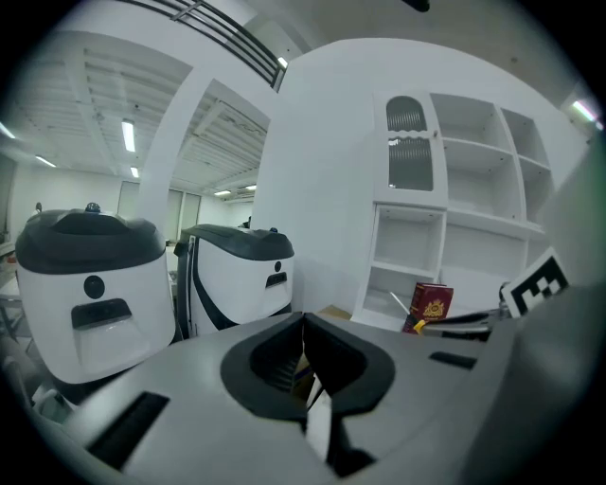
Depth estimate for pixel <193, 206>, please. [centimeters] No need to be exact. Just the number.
507
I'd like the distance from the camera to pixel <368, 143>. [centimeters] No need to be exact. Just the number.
79
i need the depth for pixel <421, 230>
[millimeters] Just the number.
630
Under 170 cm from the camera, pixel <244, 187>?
nope
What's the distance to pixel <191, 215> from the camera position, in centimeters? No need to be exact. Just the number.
507
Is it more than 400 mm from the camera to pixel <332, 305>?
yep
